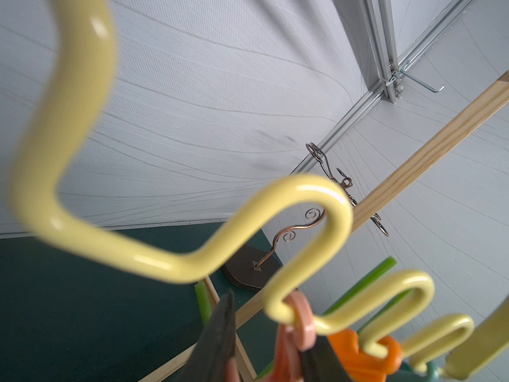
How far must the fingertips go to be at the pink clothespin seen at (297, 331)?
=> 1.0 inches.
